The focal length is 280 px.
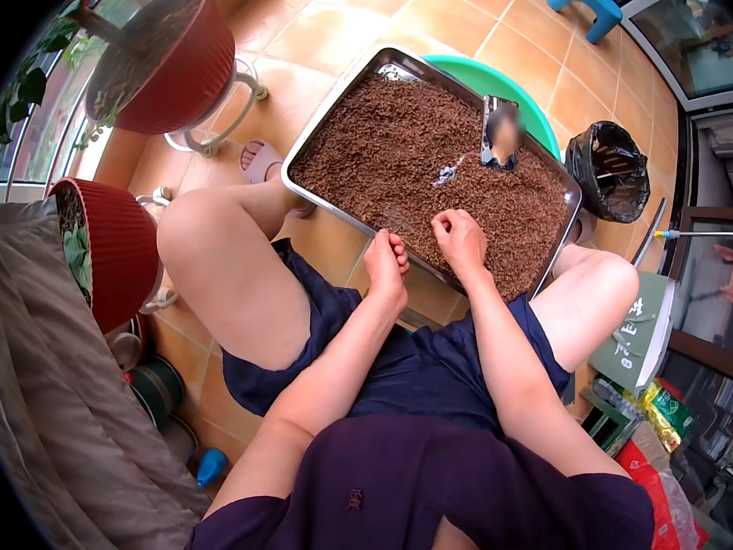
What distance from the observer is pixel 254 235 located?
0.347 metres

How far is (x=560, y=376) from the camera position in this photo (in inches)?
13.49

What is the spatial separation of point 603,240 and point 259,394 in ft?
3.736

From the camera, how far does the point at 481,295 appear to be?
0.408 metres

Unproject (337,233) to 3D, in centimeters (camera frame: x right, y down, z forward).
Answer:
(-7.7, -10.9, 73.2)

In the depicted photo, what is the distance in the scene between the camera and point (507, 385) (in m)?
0.330

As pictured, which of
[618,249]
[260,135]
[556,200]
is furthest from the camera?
[618,249]

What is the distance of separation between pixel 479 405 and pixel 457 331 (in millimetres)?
129

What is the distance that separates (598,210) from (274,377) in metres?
0.756

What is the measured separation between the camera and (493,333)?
38.3 centimetres

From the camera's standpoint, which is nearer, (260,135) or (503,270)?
(503,270)

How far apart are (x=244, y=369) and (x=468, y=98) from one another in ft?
2.167

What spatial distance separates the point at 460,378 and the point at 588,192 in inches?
20.88

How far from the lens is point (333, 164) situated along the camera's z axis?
508 mm

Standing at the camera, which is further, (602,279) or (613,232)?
(613,232)

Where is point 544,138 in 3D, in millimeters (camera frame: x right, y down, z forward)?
(430, -342, 533)

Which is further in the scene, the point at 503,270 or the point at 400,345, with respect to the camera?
the point at 503,270

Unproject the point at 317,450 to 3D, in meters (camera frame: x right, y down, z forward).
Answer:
(-0.056, 0.186, 0.257)

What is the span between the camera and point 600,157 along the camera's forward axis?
1.877 feet

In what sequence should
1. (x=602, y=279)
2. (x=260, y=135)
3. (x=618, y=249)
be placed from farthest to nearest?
(x=618, y=249), (x=260, y=135), (x=602, y=279)

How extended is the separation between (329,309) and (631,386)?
0.988 m

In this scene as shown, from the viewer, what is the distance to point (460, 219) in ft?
1.499

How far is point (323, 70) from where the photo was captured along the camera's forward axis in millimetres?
672
